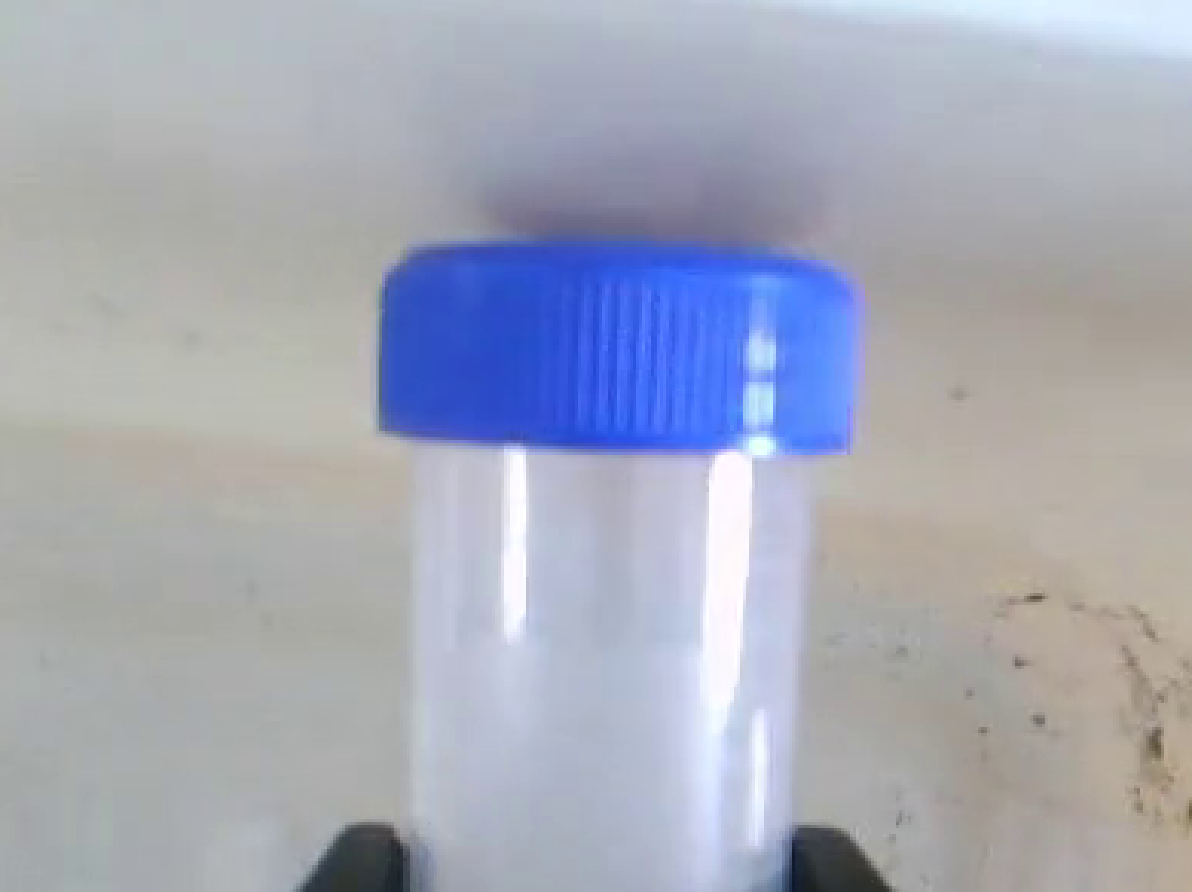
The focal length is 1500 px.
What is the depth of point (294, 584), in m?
0.23
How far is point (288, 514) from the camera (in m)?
0.23
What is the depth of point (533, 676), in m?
0.10
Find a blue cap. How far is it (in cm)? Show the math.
Pixel: (618, 346)
Edges: (617, 454), (621, 243)
Apparent size = sqrt((621 - 617)^2 + (454 - 243)^2) = 211 px
Physical size ≈ 1.3 cm
Depth = focal length * physical size / apparent size = 1500 * 1.3 / 211 = 9.2 cm
